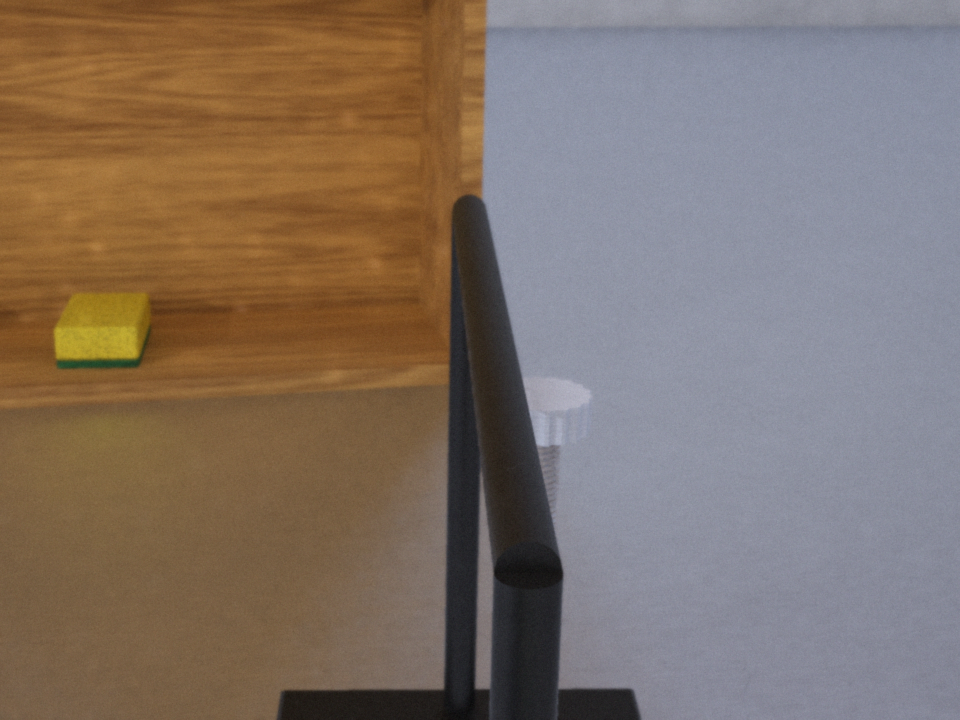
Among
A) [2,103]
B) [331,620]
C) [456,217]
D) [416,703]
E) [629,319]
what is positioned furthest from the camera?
[629,319]

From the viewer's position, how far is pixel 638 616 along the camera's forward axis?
2.519 feet

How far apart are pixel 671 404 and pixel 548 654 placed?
0.776 m

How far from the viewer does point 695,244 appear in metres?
1.498

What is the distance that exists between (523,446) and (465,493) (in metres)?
0.282

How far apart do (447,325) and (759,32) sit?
2.355 m

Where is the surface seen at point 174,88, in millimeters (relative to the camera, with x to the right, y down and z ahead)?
(-231, -205, 1131)

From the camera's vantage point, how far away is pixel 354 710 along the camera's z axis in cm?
65.7

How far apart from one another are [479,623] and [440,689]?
86 millimetres

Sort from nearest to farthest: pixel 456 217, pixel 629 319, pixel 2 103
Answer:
pixel 456 217
pixel 2 103
pixel 629 319

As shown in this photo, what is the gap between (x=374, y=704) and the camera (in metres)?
0.662

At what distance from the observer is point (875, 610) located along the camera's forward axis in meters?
0.780

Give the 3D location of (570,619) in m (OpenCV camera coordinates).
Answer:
(0.046, 0.132, 0.763)

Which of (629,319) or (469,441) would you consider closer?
(469,441)

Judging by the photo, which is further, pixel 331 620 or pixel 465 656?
pixel 331 620

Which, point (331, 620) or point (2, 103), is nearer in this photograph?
point (331, 620)

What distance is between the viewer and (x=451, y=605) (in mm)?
641

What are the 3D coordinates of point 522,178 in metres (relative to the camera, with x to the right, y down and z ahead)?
(0.051, -0.216, 1.778)

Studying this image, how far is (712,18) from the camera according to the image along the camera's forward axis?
3.368 metres

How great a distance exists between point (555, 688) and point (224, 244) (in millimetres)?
916

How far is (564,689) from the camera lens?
677 mm

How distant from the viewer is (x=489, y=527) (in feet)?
1.033

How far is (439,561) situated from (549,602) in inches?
21.01
